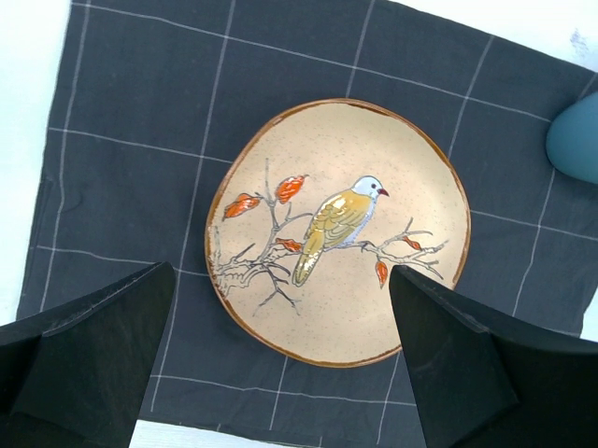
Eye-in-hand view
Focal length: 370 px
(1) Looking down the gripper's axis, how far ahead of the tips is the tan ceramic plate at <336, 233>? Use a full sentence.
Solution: Measured along the approach axis, the fingertips are short of the tan ceramic plate at <336, 233> by 0.098 m.
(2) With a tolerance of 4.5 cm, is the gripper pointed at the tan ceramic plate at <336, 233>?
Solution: Nope.
